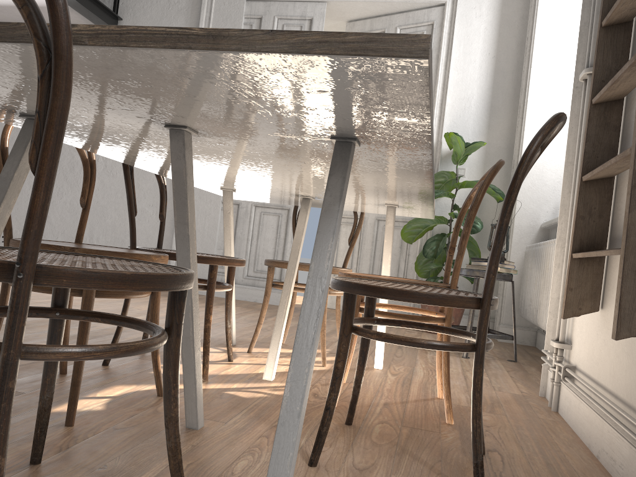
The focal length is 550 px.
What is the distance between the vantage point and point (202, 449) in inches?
52.8

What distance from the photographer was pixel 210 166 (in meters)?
1.81

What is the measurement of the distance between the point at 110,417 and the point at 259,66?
1140 mm

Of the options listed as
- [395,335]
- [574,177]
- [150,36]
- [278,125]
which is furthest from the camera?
[574,177]

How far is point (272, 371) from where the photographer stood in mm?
2131

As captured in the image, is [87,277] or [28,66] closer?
[87,277]

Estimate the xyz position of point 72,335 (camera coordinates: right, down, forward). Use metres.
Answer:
(-1.14, 0.43, 2.55)

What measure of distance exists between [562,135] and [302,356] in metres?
3.91

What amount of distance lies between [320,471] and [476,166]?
12.6 ft

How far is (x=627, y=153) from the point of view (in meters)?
1.39

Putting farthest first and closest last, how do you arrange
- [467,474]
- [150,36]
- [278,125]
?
[467,474], [278,125], [150,36]

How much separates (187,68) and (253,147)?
1.88 ft

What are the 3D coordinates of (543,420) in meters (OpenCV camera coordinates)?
(0.82, 0.65, 2.01)

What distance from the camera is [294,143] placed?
1.25m

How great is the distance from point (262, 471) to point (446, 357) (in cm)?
84

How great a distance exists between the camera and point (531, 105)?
4.28m

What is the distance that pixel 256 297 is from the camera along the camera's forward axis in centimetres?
503

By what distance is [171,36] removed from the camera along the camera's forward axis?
72 centimetres

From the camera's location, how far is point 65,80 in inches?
26.4

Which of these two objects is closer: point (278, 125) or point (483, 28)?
point (278, 125)

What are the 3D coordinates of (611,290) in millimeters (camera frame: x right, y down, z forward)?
(928, 151, 1742)

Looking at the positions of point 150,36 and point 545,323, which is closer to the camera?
point 150,36

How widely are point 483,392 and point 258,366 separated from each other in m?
0.97
